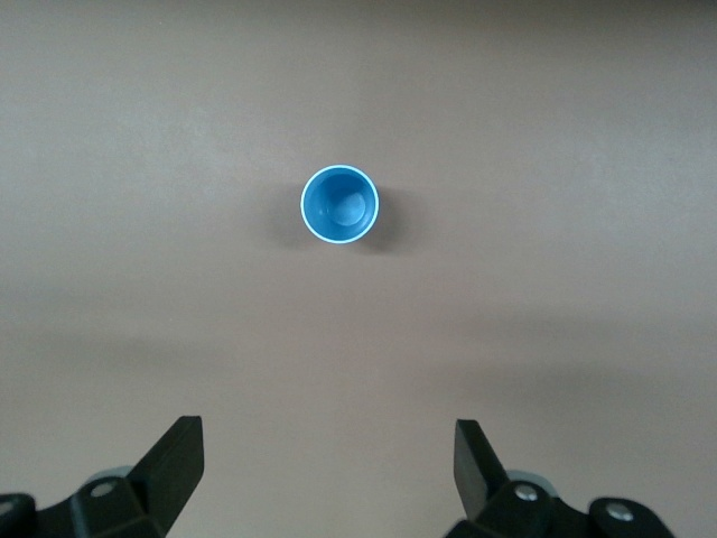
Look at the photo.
The camera is separated from point (14, 232) by 0.564 m.
The camera is separated from point (131, 259) by 0.563 m.
The camera is separated from point (676, 509) by 0.574 m.
